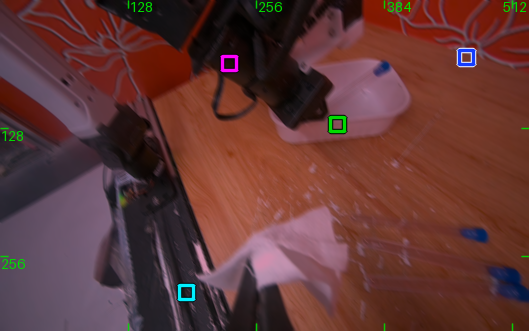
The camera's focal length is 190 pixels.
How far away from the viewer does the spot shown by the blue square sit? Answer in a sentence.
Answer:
The spot shown by the blue square appears at a camera distance of 44.0 cm.
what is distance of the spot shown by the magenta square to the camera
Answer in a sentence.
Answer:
The camera is separated from the spot shown by the magenta square by 18.7 cm.
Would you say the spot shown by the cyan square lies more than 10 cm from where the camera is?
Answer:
yep
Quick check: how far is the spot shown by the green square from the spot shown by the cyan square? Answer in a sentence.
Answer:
The straight-line distance between the spot shown by the green square and the spot shown by the cyan square is 35.7 cm.
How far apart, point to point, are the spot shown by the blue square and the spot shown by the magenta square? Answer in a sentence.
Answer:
The Euclidean distance from the spot shown by the blue square to the spot shown by the magenta square measures 59.7 cm.
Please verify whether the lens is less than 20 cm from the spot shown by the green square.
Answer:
nope
